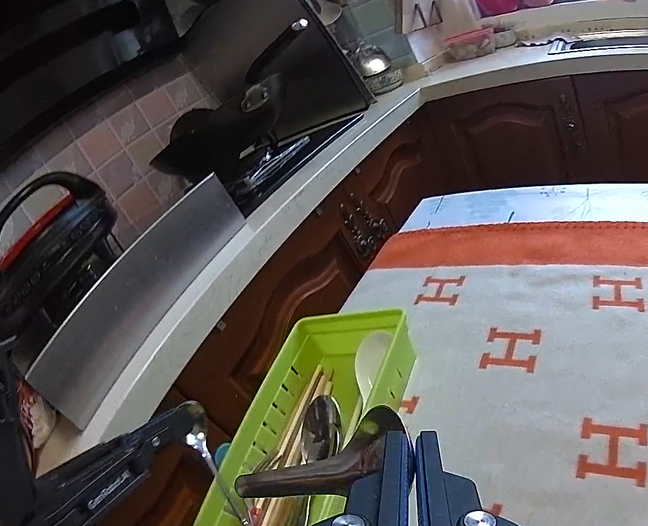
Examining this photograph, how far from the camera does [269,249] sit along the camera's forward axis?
519 mm

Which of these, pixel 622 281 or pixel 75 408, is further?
pixel 75 408

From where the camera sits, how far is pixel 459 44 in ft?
3.401

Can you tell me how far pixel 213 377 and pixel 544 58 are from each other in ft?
2.890

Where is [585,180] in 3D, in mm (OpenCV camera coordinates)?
(585, -223, 777)

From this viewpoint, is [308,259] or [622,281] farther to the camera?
[308,259]

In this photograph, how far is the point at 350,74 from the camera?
2.800 ft

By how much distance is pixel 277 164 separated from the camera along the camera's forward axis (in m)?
0.784

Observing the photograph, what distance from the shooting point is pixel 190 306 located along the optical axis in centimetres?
43.0

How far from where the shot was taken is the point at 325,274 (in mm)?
633

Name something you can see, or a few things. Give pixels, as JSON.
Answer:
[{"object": "thin metal utensil", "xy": [203, 451]}]

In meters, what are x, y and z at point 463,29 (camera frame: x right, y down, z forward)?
(0.401, -0.804, 1.113)

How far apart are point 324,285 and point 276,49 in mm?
386

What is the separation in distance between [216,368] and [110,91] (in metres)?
0.842

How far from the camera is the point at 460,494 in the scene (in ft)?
0.257

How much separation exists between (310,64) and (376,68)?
23.5 centimetres

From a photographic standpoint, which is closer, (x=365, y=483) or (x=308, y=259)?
(x=365, y=483)

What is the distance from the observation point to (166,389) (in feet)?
1.274
